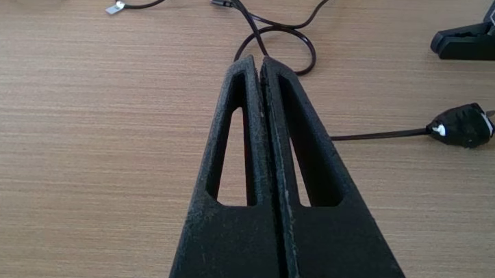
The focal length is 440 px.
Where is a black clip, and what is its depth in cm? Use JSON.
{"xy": [474, 42], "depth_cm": 40.5}
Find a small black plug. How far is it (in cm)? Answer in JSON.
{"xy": [461, 126], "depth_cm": 34.2}
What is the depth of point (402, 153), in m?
0.340
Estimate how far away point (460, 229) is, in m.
0.297
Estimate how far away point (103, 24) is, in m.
0.429
